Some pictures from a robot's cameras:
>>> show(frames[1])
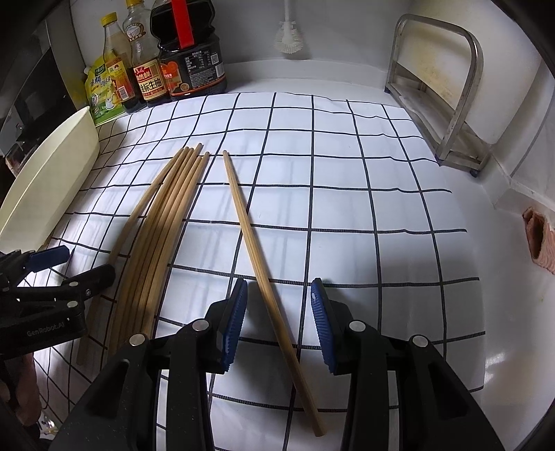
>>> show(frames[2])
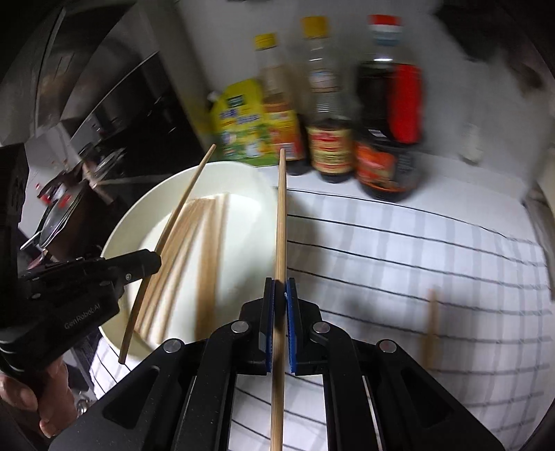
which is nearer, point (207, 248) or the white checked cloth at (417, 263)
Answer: white checked cloth at (417, 263)
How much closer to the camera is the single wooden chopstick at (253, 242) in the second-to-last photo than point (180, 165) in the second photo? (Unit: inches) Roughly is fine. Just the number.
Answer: 12
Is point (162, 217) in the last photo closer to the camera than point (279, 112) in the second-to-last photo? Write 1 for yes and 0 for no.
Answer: 0
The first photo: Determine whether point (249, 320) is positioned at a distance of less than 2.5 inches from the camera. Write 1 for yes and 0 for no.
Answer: 0
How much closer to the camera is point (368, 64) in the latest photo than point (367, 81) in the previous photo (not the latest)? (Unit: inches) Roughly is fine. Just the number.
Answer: 5
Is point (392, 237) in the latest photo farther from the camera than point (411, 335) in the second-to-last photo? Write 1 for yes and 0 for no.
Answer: 1
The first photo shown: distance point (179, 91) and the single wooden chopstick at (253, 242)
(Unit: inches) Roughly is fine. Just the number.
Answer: 11
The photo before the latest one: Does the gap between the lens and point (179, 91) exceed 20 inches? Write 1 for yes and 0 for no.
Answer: 0
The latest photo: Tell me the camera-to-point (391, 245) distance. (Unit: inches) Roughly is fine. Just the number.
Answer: 9
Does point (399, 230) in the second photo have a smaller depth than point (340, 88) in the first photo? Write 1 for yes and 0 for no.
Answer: 1
